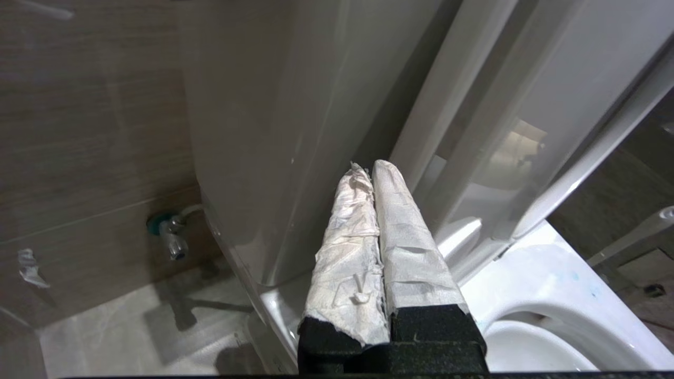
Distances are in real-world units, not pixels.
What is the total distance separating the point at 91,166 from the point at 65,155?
33mm

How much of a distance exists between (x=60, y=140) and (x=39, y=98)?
0.06 meters

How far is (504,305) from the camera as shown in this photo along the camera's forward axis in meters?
0.35

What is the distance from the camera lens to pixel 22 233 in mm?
422

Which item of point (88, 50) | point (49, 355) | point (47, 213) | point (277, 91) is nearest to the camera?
point (277, 91)

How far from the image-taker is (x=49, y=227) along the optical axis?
0.44 m

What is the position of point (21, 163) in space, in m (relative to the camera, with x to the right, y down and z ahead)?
(-0.326, -0.032, 0.353)

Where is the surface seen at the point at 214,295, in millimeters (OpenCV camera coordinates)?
(-259, 216, 726)

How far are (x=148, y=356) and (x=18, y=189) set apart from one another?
15.51 inches

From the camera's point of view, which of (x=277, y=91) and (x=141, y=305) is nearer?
(x=277, y=91)

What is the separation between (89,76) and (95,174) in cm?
13.9

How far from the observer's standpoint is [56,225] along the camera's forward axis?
442mm

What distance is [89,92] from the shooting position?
33.9cm

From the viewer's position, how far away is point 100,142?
1.279 feet

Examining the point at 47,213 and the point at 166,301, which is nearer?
the point at 47,213

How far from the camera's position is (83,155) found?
38.9cm

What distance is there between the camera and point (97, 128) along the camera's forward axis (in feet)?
1.23

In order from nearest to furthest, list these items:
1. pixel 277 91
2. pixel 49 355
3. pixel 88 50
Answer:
pixel 277 91 < pixel 88 50 < pixel 49 355

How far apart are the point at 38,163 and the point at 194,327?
17.06 inches

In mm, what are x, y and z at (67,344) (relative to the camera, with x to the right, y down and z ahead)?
(-476, 267, 603)

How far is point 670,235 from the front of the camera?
24.51 inches

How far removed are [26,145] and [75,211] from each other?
126mm

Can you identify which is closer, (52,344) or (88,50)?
(88,50)
